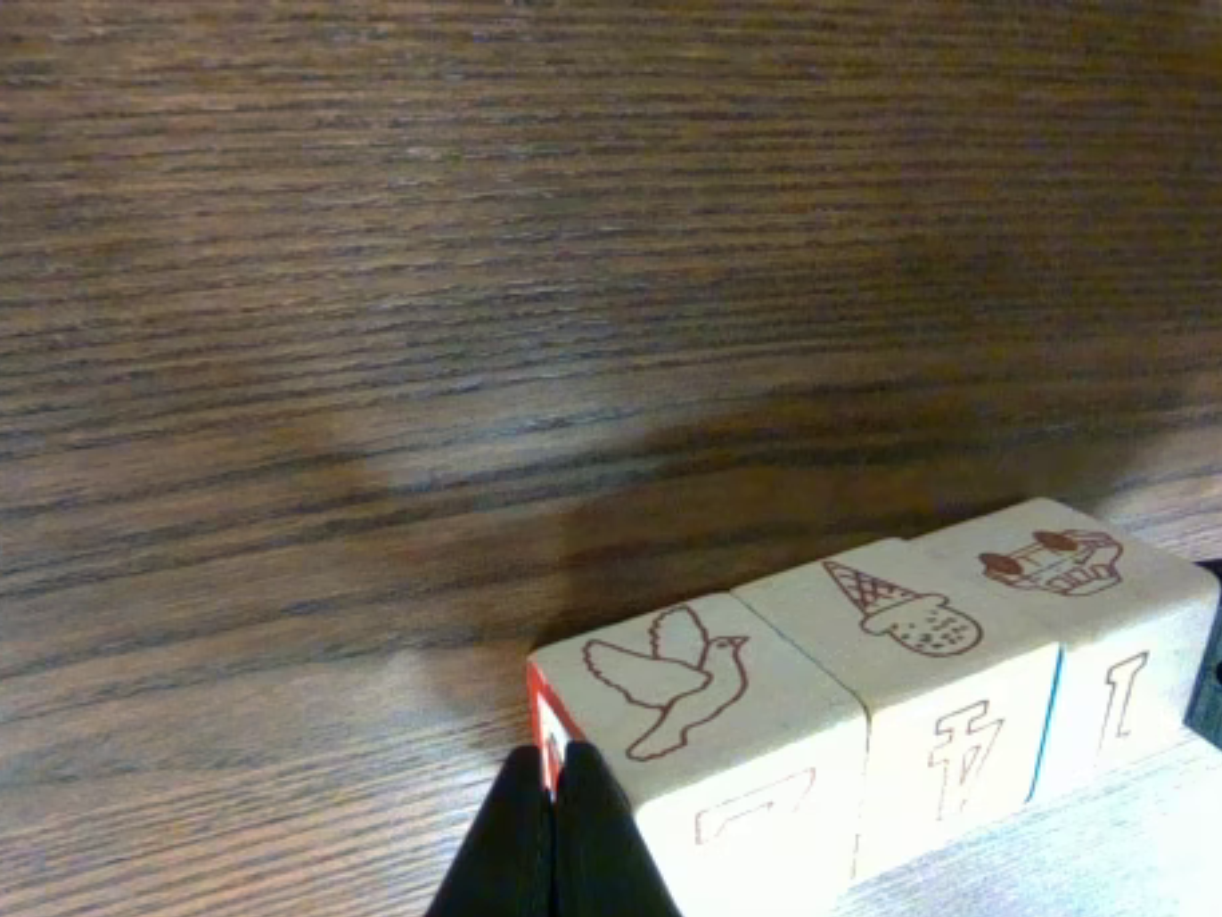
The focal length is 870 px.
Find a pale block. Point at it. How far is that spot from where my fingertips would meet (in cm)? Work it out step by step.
Where the fingertips would meet: pixel (551, 790), depth ≈ 9.5 cm
Pale block: pixel (937, 653), depth ≈ 10.6 cm
Ahead = object depth − fingertip depth = 10.6 − 9.5 = 1.1 cm
Right of the fingertips ≈ 4.7 cm
Down from the fingertips ≈ -1.3 cm
Distance = √(ahead² + right² + down²) = √(1.1² + 4.7² + (-1.3)²) = 5.0 cm
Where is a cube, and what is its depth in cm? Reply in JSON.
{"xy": [728, 733], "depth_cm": 9.5}
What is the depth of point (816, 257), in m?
0.109
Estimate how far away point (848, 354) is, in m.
0.117
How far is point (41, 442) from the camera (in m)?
0.082
